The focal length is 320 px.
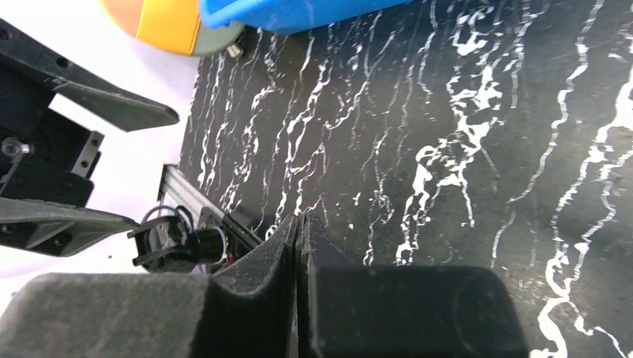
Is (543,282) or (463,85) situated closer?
(543,282)

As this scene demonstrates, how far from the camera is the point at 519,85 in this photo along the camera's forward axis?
27.6cm

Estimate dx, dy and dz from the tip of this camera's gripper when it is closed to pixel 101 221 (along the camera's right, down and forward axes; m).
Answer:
(-0.121, 0.006, 0.044)

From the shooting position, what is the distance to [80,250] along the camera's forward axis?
228 millimetres

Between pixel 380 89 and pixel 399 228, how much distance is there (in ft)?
0.526

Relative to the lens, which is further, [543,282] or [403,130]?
[403,130]

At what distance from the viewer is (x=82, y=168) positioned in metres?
0.252

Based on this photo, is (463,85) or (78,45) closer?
(463,85)

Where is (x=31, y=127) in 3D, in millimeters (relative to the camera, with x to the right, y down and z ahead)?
(-194, -38, 218)

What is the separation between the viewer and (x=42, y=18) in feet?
1.796

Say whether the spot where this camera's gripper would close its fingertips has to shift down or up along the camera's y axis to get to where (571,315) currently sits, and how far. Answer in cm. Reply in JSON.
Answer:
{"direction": "down", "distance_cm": 8.5}

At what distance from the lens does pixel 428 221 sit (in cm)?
32.6

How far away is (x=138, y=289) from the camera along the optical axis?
0.033 meters

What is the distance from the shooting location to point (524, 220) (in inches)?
10.56

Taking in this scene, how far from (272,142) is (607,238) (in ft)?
1.328

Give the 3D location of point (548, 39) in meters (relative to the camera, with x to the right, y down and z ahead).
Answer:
(0.190, -0.117, 0.263)

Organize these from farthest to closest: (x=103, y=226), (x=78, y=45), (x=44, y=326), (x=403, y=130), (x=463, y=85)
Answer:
(x=78, y=45) > (x=403, y=130) > (x=463, y=85) > (x=103, y=226) > (x=44, y=326)

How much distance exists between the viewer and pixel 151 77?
69.0cm

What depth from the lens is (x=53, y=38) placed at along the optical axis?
56.5 cm

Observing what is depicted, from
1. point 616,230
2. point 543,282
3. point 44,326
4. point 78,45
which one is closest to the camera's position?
point 44,326

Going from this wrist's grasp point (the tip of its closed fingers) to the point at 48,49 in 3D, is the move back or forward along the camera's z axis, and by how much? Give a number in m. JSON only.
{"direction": "forward", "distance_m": 0.065}

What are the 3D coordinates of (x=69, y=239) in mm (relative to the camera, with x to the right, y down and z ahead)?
(-173, 40, 225)

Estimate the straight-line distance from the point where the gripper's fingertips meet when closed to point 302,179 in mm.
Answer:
308

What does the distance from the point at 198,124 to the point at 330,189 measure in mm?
404

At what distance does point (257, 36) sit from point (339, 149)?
11.12 inches

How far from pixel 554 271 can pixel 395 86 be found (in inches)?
9.09

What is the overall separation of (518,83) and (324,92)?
231mm
